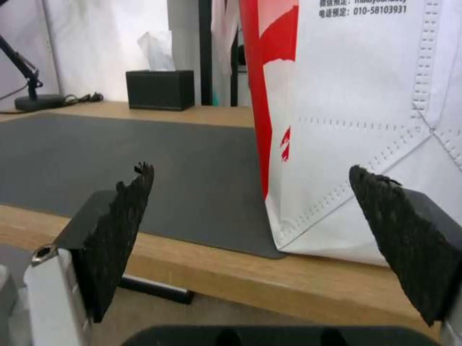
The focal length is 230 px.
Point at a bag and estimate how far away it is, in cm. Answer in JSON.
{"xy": [355, 80], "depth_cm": 19.2}
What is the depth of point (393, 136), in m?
0.195
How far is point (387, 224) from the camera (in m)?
0.101
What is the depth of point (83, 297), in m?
0.077
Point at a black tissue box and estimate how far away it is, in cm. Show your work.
Location: (167, 90)
Opposite edges: (127, 90), (194, 90)
Size in the image = 194 - 127 = 67 px
Physical size ~ 22.9 cm
Depth = focal length * physical size / size in the image = 230 * 22.9 / 67 = 78.6 cm
